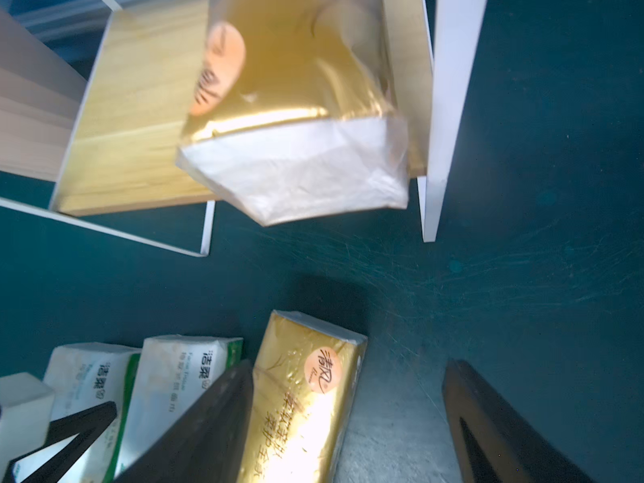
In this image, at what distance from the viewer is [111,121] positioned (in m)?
0.231

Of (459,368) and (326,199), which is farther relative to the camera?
(326,199)

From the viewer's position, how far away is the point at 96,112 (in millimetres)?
240

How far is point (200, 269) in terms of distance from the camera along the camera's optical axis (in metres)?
0.366

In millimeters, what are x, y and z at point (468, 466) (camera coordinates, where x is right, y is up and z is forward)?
(44, -62, 80)

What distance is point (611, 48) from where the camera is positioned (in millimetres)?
285

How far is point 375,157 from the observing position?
0.322 ft

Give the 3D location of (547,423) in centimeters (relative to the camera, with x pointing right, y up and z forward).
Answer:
(19.7, -14.8, 22.7)

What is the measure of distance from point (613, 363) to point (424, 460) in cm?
18.5

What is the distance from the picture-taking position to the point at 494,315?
258 millimetres

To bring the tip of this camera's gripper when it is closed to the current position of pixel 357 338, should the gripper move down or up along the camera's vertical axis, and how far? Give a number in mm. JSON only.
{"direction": "down", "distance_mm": 35}

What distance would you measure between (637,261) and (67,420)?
0.509 m

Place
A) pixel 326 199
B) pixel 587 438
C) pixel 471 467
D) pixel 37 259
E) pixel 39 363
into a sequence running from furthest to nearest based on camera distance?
pixel 37 259, pixel 39 363, pixel 587 438, pixel 326 199, pixel 471 467

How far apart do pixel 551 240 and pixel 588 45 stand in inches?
9.45

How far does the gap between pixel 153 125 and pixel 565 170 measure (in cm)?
39.5

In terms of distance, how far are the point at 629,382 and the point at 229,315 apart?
0.394m

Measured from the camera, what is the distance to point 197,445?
66mm

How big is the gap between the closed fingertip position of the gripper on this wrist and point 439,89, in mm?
112

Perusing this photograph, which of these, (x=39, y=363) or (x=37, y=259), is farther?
(x=37, y=259)

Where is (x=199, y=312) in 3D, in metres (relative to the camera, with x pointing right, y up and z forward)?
(-0.150, -0.081, 0.351)

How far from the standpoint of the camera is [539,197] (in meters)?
0.270

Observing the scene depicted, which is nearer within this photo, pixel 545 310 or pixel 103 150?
pixel 103 150

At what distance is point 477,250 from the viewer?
27.6 centimetres

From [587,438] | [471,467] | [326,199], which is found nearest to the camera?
[471,467]

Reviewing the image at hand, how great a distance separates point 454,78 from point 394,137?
3.6 centimetres

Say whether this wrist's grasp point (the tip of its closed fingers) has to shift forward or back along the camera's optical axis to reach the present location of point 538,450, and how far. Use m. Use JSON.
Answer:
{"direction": "back", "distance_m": 0.040}

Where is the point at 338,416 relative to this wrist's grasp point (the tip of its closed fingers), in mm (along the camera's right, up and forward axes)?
(6, -83, 125)
